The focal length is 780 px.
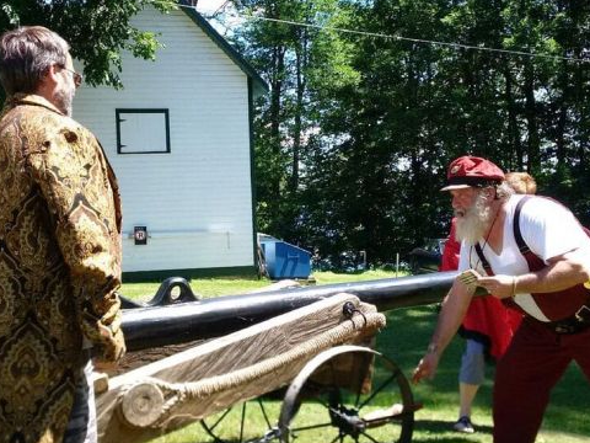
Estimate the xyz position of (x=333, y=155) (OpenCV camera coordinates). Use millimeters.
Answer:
(1655, -2818, 33481)

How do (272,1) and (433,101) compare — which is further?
(272,1)

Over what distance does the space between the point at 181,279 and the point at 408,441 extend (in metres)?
1.52

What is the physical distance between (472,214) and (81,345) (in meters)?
1.99

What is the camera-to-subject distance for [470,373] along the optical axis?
203 inches

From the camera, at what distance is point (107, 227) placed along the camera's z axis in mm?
2079

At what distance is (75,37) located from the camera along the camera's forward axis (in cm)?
1782

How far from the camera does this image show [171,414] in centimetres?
320

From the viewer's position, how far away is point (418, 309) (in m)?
13.5

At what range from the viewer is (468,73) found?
29866mm

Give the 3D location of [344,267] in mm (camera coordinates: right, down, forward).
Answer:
(2005, 1861, 31507)

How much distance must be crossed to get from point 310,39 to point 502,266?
114ft

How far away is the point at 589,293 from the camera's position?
334cm

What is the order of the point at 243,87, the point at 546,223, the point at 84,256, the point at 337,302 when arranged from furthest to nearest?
the point at 243,87 > the point at 337,302 > the point at 546,223 > the point at 84,256

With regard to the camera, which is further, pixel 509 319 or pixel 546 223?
pixel 509 319

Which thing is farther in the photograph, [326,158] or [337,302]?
[326,158]

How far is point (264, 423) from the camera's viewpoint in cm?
532

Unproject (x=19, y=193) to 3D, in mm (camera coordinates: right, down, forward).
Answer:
(-731, -73, 2046)

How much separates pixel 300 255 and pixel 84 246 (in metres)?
18.3

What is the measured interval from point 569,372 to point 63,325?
6789 mm

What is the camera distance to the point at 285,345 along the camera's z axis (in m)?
3.72

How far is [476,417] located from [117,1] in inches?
580

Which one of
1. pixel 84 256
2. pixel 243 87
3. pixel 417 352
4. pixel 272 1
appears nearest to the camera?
pixel 84 256
